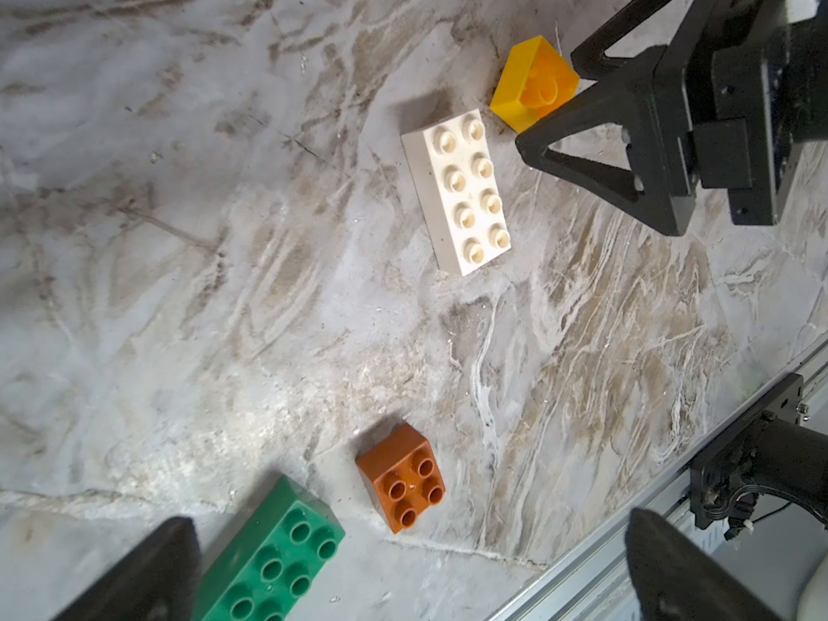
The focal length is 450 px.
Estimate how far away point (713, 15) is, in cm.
14.5
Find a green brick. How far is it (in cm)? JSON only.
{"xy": [256, 581], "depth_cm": 18.0}
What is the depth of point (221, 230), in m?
0.17
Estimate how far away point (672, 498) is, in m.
0.39
